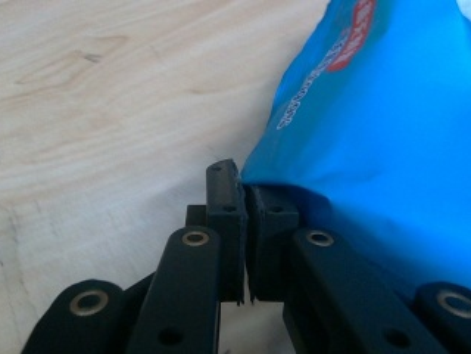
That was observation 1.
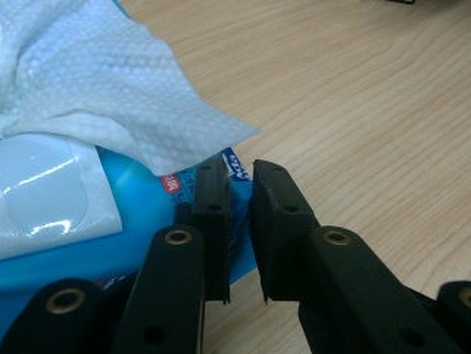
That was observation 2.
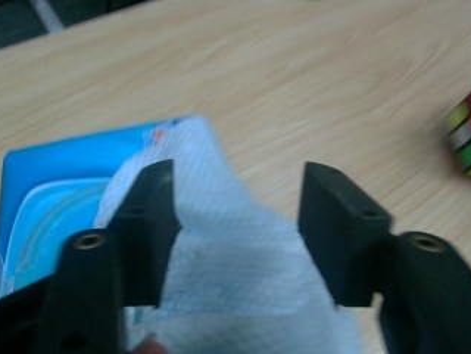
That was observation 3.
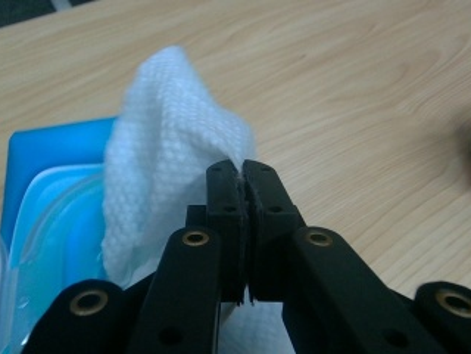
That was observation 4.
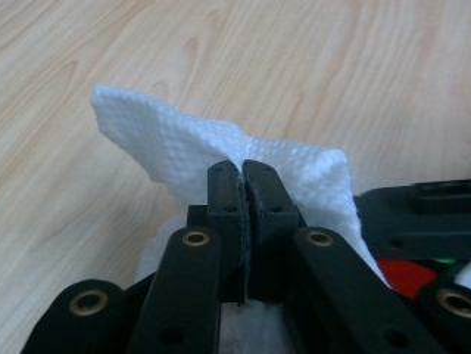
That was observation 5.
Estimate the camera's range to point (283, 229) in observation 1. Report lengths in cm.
7.8
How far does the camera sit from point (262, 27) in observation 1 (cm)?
17.1
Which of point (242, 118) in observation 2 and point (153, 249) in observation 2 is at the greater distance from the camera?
point (242, 118) in observation 2
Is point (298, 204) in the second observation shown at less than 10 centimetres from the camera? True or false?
true
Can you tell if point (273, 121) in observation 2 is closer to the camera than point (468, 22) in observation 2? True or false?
true
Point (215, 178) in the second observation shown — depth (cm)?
9.6
